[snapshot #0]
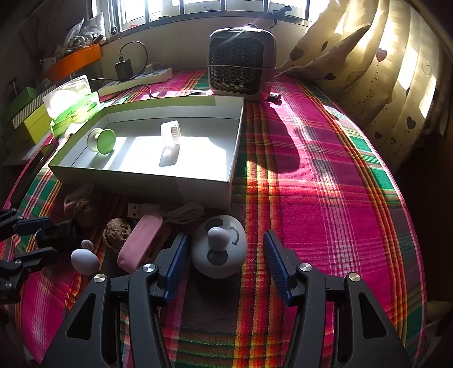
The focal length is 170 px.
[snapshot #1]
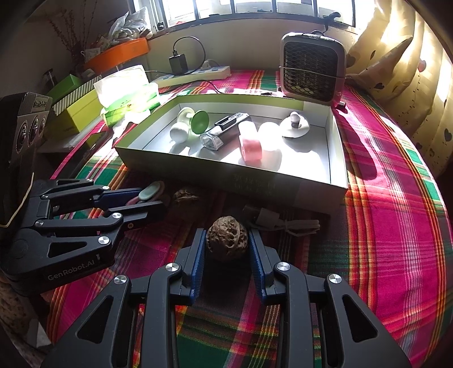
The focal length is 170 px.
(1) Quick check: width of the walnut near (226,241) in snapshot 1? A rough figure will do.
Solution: Maybe 3 centimeters.
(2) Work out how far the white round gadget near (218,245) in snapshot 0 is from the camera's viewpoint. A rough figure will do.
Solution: It's about 10 centimeters away.
